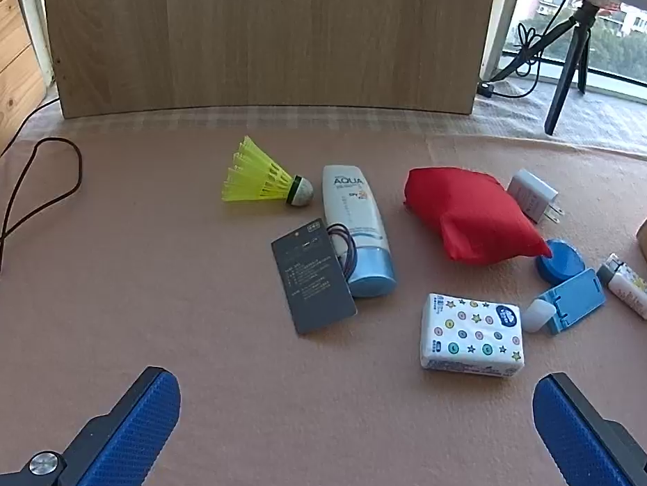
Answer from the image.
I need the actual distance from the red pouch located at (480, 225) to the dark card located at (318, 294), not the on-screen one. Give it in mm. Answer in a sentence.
The real-world distance between the red pouch located at (480, 225) and the dark card located at (318, 294) is approximately 139 mm.

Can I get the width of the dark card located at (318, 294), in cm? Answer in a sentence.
The dark card located at (318, 294) measures 4.9 cm across.

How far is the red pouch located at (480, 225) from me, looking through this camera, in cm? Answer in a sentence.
The camera sees the red pouch located at (480, 225) at a depth of 33.3 cm.

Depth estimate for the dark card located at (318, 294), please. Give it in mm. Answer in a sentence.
The dark card located at (318, 294) is at a depth of 323 mm.

